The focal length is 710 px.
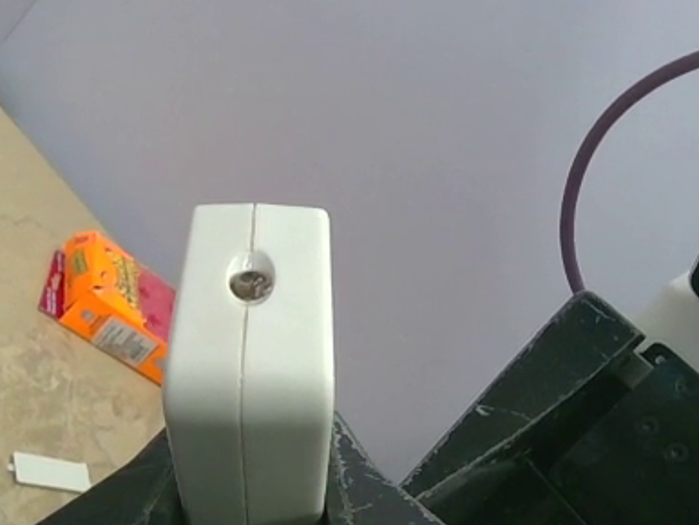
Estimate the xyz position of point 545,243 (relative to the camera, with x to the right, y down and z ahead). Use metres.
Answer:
(0.201, -0.019, 0.745)

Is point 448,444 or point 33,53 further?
point 33,53

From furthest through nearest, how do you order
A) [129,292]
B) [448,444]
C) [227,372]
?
[129,292] → [448,444] → [227,372]

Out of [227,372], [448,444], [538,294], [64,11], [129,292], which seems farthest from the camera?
[64,11]

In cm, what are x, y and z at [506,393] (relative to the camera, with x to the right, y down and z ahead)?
(4.3, 3.6, 19.6)

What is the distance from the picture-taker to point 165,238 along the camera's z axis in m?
0.82

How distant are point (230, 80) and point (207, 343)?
2.435 ft

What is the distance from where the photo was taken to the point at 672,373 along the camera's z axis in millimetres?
198

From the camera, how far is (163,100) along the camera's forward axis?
0.80 meters

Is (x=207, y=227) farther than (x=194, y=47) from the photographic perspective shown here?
No

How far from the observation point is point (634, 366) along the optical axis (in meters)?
0.20

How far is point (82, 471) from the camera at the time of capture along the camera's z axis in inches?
19.49

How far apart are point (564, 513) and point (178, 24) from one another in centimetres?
71.9

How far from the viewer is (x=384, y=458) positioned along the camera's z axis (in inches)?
31.74

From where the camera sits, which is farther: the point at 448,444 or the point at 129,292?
the point at 129,292

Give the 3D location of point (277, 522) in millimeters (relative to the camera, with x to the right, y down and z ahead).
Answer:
(-10, 35, 93)

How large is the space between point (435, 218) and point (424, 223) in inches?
0.50

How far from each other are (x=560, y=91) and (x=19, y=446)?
586mm

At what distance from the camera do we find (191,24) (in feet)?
2.57

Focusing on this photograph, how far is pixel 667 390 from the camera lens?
0.20 meters

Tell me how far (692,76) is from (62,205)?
641 millimetres

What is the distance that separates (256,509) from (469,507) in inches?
4.76

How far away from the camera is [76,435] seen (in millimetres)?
517
